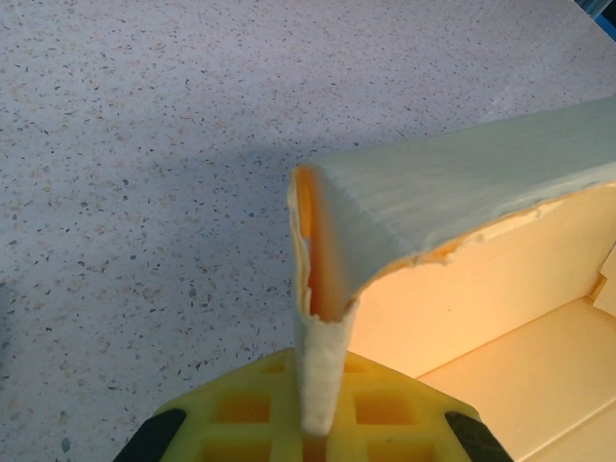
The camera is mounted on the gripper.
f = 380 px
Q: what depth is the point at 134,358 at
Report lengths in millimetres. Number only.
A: 186
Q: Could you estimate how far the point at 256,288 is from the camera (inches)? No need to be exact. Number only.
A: 9
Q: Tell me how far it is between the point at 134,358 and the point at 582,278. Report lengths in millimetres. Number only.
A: 221
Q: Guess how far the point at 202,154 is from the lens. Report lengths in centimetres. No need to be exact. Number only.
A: 26
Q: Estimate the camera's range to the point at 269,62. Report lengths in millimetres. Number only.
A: 326
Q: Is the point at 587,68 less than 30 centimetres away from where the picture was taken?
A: no
